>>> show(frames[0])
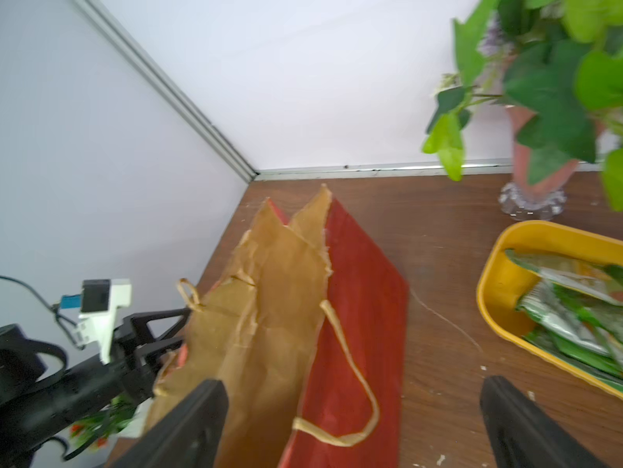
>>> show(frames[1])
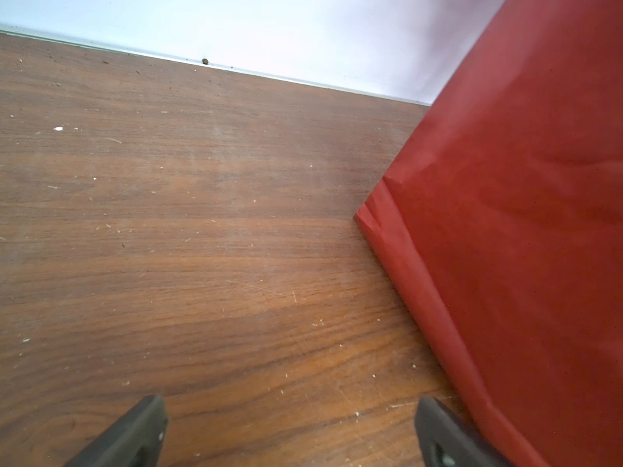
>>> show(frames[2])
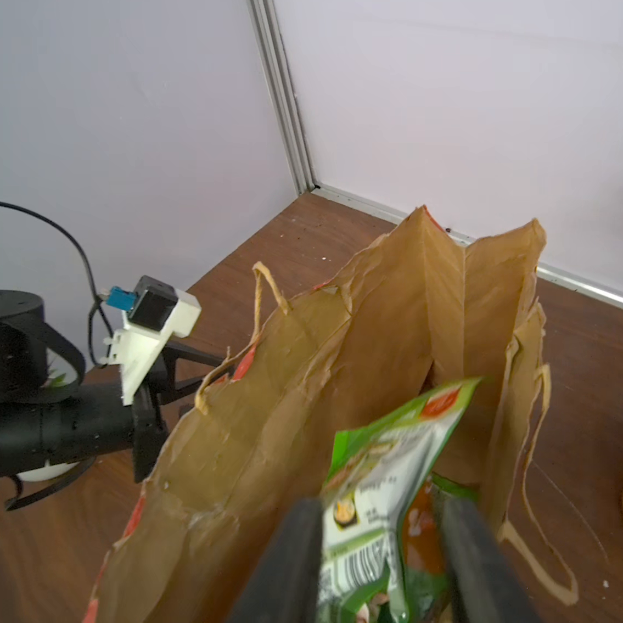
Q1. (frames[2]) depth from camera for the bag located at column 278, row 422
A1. The depth of the bag located at column 278, row 422 is 26.1 cm.

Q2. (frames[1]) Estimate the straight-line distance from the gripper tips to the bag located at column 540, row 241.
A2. From the fingertips, the distance to the bag located at column 540, row 241 comes to 14.5 cm.

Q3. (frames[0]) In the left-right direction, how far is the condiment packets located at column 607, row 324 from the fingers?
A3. The left/right gap between the gripper fingers and the condiment packets located at column 607, row 324 measures 28.4 cm right.

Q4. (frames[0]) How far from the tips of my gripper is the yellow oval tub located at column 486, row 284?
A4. Straight-line range from the fingertips to the yellow oval tub located at column 486, row 284: 33.3 cm.

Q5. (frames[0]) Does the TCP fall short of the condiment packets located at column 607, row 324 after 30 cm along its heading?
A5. Nope.

